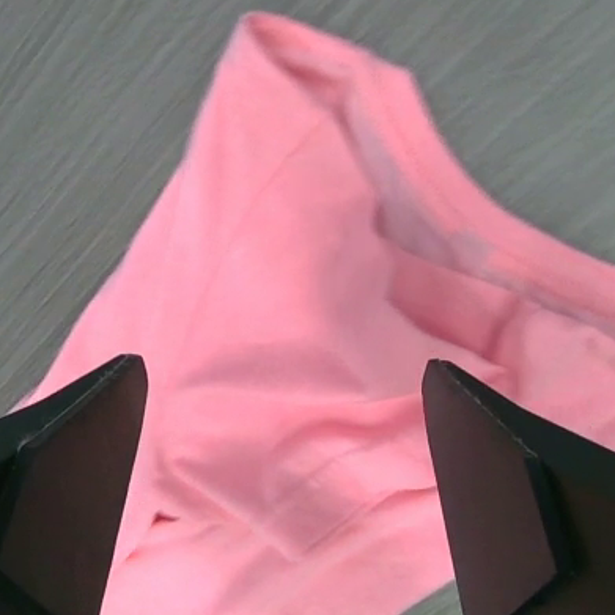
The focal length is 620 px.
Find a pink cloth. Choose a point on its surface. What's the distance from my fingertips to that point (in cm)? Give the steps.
Where the fingertips would meet: pixel (280, 374), depth ≈ 14.9 cm
Pink cloth: pixel (318, 252), depth ≈ 28.0 cm
Ahead = object depth - fingertip depth = 28.0 - 14.9 = 13.1 cm
Right of the fingertips ≈ 1.5 cm
Down from the fingertips ≈ -3.9 cm
Total distance = sqrt(ahead^2 + right^2 + down^2) = sqrt(13.1^2 + 1.5^2 + (-3.9)^2) = 13.8 cm
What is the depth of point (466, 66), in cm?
25.1
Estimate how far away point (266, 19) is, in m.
0.272
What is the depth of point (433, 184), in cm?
26.0
